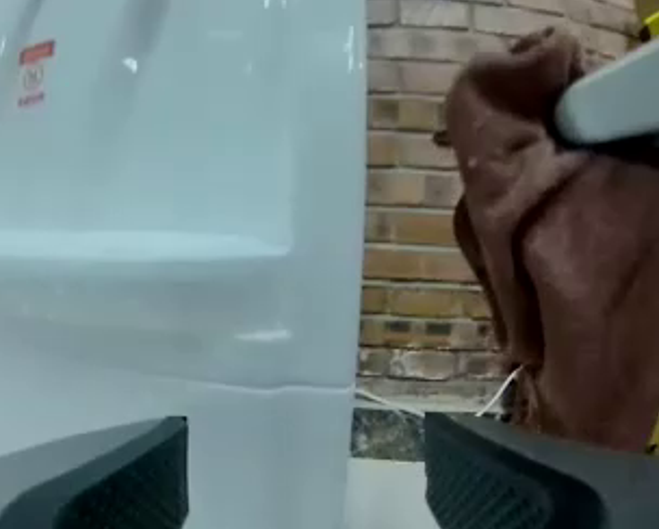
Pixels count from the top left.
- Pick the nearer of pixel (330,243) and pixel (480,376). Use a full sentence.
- Between pixel (330,243) and pixel (480,376), the one more in the foreground is pixel (330,243).
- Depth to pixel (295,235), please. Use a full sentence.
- From the viewpoint of this photo, pixel (295,235) is 12.4 centimeters away.
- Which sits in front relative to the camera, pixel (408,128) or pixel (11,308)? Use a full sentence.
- Of the two, pixel (408,128) and pixel (11,308), the one nearest the camera is pixel (11,308).
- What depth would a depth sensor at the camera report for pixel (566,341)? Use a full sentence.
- The depth of pixel (566,341) is 11.2 centimeters.
